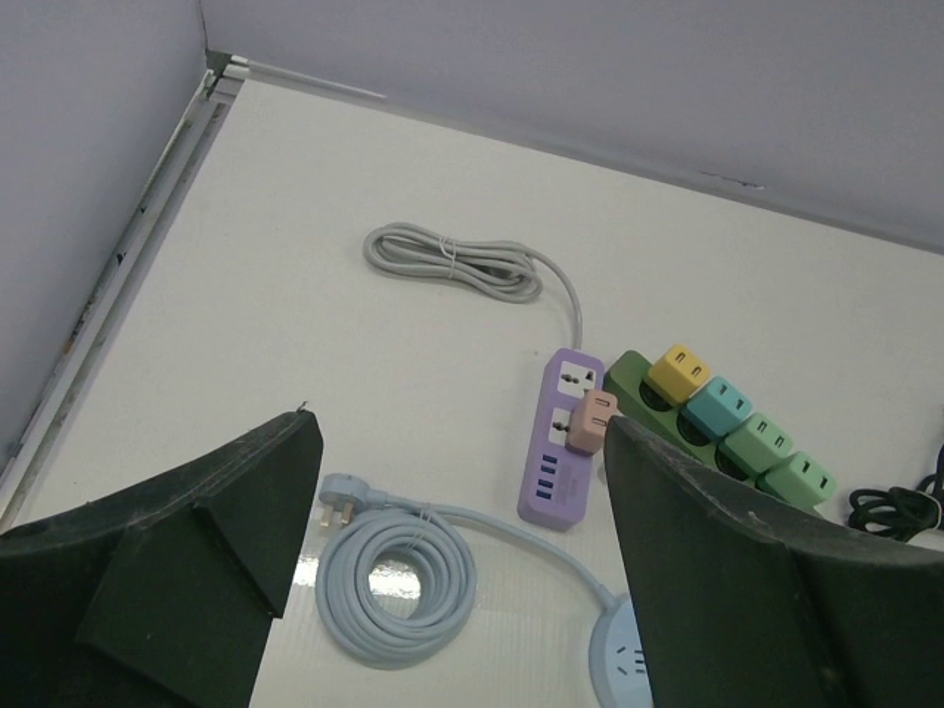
Input: Going straight to the teal plug at (719, 406) from the purple power strip, does the wrist move toward the image's right or left side?
Output: right
Input: Which edge of the image, left or right, should be trimmed inward to remove the purple power strip while keeping the teal plug at (719, 406)?
Output: left
